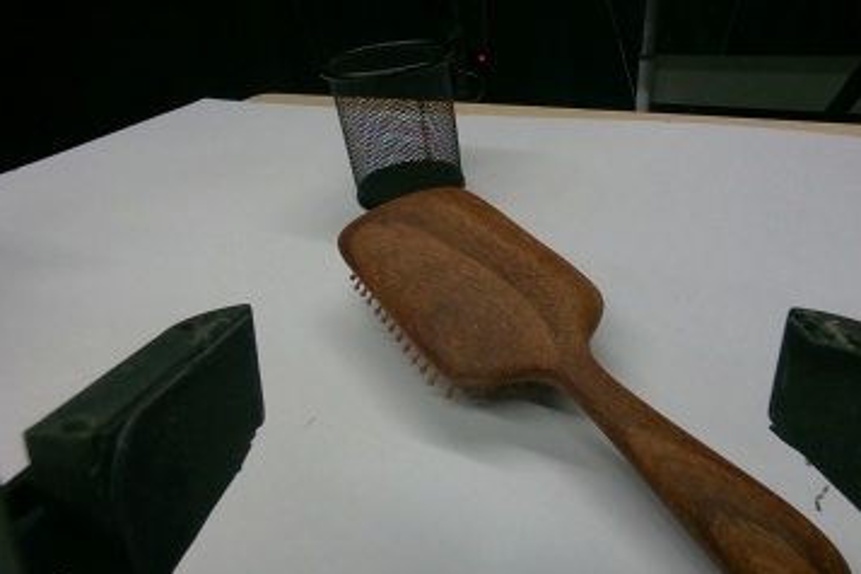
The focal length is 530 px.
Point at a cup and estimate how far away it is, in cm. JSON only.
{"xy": [387, 78], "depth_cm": 31.4}
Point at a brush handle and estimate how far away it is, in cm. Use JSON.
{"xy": [760, 541], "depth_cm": 14.1}
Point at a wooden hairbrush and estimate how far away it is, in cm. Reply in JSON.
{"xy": [483, 297], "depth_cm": 21.3}
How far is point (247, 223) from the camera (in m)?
0.385
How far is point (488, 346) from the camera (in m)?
0.199
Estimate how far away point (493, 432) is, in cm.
20.9
